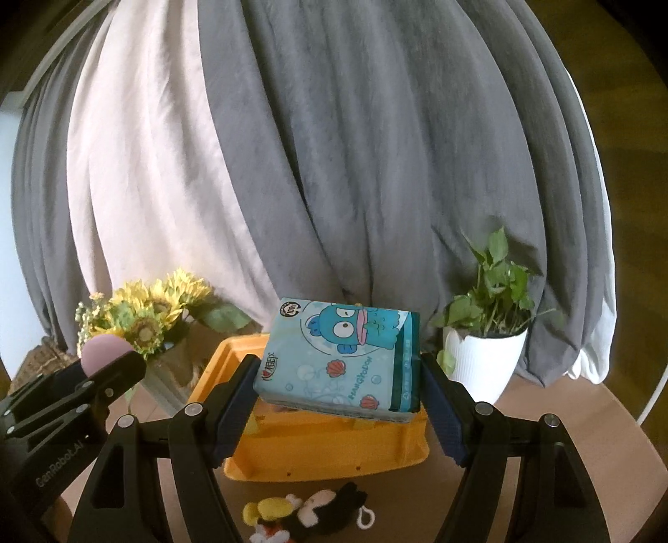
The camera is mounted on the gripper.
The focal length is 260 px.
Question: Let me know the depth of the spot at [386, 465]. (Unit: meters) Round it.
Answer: 0.28m.

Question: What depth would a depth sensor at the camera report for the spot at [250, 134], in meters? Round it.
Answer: 0.35m or so.

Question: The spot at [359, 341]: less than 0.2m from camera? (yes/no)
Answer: yes

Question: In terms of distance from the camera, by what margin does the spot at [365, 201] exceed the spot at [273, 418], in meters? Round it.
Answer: 0.19m more distance.

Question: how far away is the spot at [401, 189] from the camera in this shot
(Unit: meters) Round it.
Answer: The camera is 0.35m from the spot at [401, 189].

